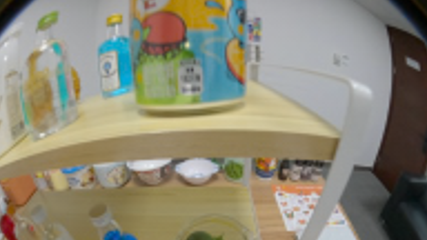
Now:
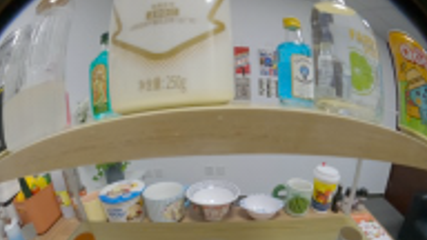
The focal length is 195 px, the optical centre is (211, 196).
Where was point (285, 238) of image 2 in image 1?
[157, 204]
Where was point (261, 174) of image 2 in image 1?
hidden
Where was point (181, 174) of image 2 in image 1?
hidden
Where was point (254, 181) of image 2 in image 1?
hidden
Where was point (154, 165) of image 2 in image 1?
hidden
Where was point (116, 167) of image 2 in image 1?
hidden
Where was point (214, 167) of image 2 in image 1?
hidden
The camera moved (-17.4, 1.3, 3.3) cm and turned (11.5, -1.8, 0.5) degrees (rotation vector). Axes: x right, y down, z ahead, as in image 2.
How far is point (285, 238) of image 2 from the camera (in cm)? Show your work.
In image 1: (157, 204)
Lens distortion: too large to triangulate
Depth ≈ 24.8 cm
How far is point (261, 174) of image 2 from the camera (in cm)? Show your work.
In image 1: hidden, so can't triangulate
Depth ≈ 200.2 cm
